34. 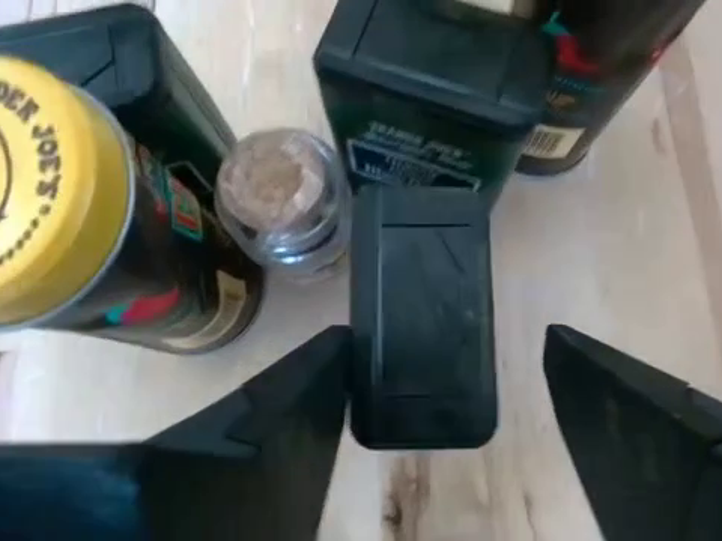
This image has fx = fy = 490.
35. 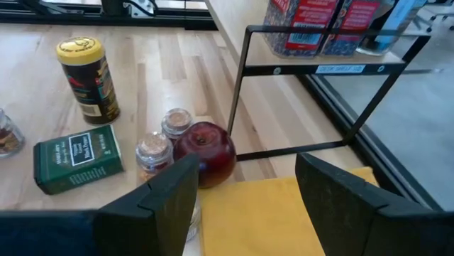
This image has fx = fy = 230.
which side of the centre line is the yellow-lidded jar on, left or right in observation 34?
left
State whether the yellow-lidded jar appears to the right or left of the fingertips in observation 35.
left
